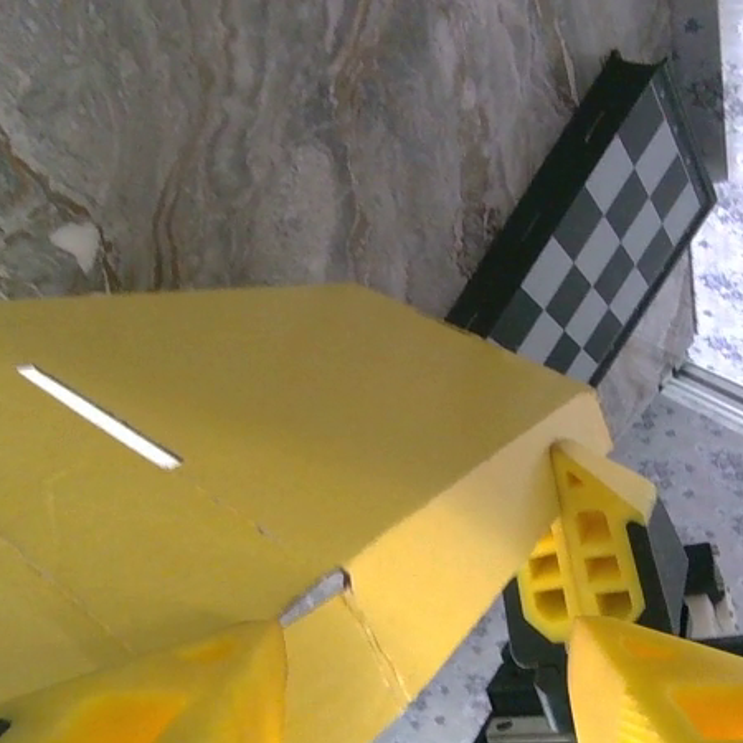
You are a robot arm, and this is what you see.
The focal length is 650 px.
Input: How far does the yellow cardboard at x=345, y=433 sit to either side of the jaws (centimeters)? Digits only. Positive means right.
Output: -1.8
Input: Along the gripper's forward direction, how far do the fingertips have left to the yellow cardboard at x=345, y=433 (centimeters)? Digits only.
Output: 7.8
